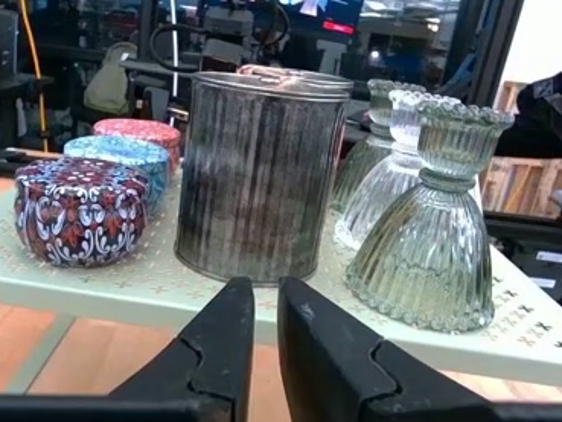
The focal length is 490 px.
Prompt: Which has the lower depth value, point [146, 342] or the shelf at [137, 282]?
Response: The shelf at [137, 282]

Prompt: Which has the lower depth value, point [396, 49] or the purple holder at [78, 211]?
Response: The purple holder at [78, 211]

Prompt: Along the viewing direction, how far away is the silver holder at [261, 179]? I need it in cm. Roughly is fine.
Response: 21 centimeters

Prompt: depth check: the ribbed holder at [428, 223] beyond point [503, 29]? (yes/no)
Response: No

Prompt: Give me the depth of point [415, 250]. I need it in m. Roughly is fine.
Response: 0.22 meters

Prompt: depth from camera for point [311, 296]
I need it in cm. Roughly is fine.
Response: 10 centimeters

